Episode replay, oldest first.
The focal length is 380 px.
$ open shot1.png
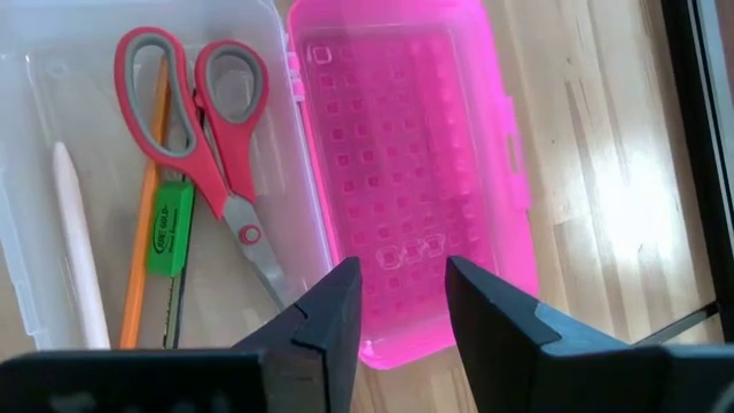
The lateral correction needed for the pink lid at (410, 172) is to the right.
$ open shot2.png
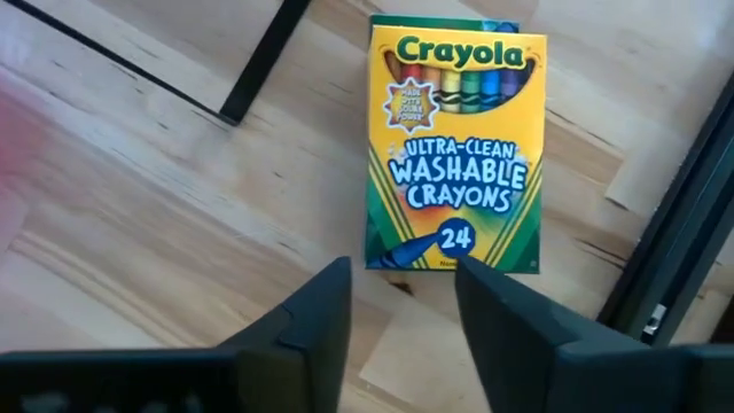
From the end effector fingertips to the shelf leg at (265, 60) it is 5 inches.
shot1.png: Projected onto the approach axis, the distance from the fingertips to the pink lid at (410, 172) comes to 6 inches.
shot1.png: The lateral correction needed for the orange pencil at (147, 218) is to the left.
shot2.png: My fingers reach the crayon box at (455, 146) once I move 1 inch right, 1 inch up and 2 inches forward.
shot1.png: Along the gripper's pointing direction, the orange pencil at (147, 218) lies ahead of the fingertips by 3 inches.
